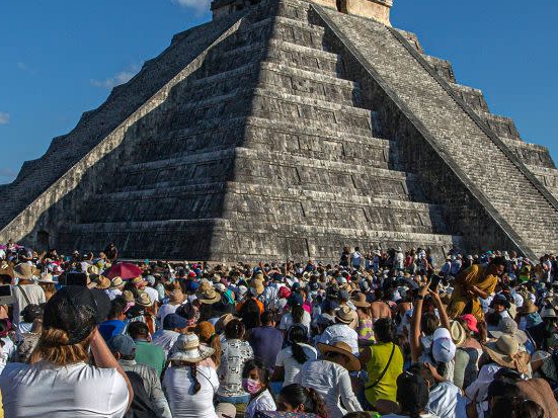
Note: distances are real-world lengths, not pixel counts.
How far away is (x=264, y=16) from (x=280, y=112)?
8.20 m

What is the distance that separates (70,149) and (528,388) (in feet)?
97.4

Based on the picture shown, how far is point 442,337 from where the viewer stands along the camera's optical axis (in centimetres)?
620

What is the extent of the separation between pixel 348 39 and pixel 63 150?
12993 millimetres

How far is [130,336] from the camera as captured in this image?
21.0ft

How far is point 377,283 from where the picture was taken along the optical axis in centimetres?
1592

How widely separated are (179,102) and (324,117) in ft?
22.1

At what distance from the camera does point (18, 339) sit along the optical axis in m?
8.17

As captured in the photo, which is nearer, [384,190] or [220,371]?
[220,371]

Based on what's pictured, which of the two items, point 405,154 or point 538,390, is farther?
point 405,154

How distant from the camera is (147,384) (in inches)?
204

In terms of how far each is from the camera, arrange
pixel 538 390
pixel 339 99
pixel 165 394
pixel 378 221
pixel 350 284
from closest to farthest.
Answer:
pixel 538 390 → pixel 165 394 → pixel 350 284 → pixel 378 221 → pixel 339 99

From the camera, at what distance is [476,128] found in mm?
30461

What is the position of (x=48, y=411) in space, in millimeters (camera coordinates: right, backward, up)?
(-960, -3254, -844)

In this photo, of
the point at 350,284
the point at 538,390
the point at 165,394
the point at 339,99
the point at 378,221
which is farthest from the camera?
the point at 339,99

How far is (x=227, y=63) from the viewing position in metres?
31.3

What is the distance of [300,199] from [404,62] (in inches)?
508

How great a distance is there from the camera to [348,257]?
73.1ft

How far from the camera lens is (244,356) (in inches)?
252

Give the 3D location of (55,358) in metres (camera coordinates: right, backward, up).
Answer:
(-0.94, -3.29, -0.63)

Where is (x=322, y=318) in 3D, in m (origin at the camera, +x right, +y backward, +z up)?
(0.46, -8.06, -1.15)

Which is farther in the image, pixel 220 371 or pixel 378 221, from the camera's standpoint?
pixel 378 221

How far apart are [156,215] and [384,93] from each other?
1020 cm
